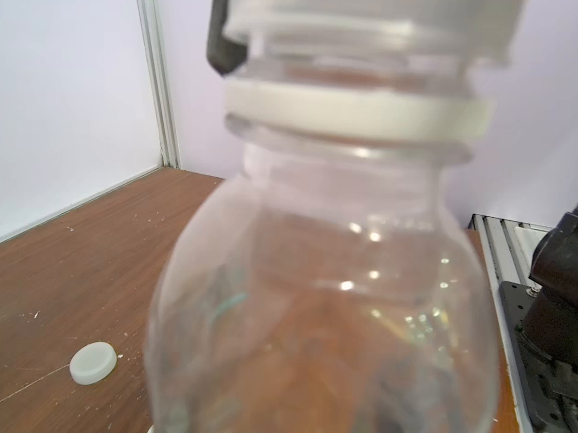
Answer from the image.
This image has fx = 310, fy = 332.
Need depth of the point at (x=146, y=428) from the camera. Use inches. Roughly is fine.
It's about 10 inches away.

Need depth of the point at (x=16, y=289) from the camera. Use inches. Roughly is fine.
It's about 15 inches away.

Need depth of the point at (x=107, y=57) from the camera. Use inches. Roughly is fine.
It's about 23 inches away.

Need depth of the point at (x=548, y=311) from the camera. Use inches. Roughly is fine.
It's about 12 inches away.

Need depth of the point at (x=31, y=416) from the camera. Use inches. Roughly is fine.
It's about 10 inches away.

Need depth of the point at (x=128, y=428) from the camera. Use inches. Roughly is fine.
It's about 10 inches away.

